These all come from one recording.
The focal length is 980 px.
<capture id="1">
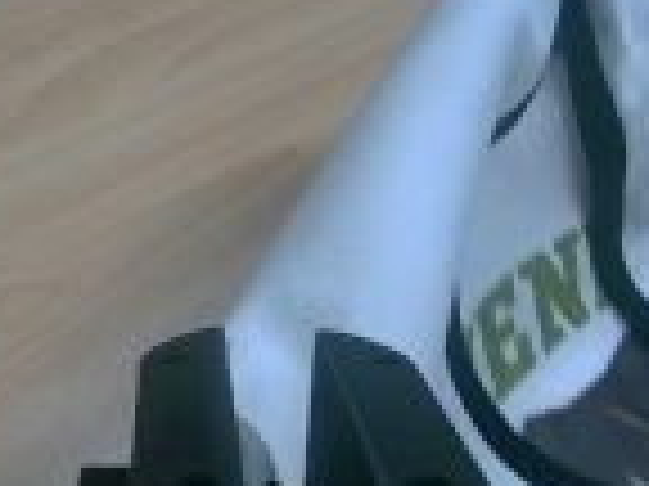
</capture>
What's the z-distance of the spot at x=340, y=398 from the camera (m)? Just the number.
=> 0.092
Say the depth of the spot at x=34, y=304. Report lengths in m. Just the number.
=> 0.222
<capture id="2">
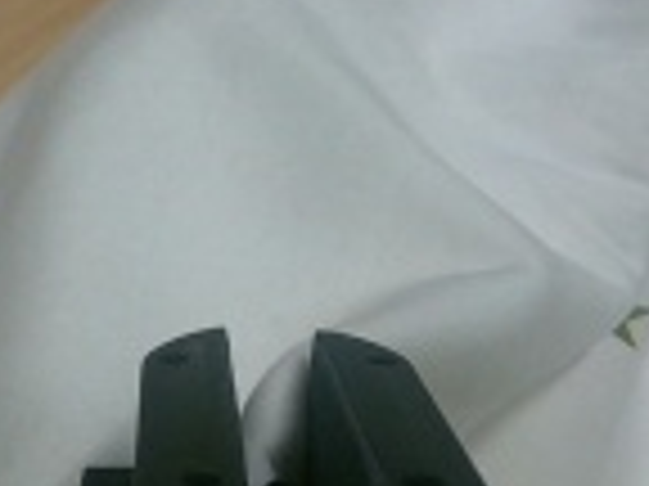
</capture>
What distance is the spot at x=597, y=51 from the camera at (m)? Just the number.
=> 0.228
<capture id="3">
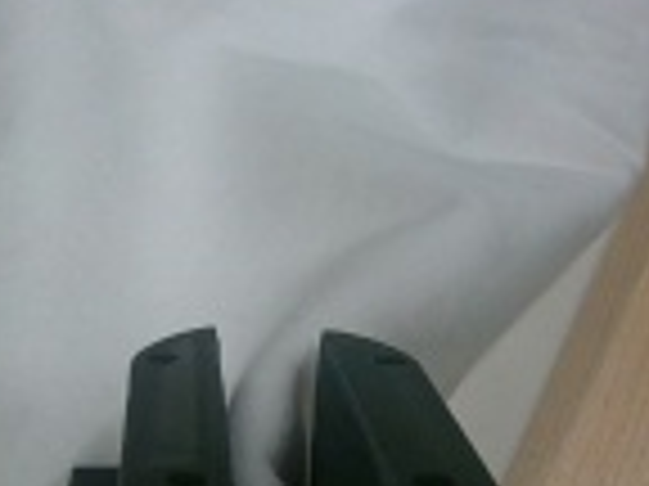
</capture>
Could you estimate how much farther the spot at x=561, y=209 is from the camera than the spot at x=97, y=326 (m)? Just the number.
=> 0.032
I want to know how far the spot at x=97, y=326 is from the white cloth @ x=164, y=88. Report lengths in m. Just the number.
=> 0.063
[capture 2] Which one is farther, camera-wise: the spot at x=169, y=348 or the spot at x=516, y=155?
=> spot at x=516, y=155
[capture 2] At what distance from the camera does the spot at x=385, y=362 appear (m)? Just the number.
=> 0.104
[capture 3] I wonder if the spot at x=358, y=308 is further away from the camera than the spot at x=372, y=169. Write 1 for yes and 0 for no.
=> 0
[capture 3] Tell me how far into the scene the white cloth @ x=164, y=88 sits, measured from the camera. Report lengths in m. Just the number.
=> 0.201
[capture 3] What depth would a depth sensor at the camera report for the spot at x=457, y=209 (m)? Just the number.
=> 0.183
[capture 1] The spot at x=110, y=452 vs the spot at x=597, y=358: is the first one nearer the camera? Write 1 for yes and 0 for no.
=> 1
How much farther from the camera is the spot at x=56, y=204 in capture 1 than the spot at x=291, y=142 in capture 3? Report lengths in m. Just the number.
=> 0.052
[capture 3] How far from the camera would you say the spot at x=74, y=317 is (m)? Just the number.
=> 0.159
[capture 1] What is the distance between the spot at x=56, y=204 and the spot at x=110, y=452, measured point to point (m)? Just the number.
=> 0.077
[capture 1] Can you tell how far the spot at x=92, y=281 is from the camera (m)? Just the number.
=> 0.232
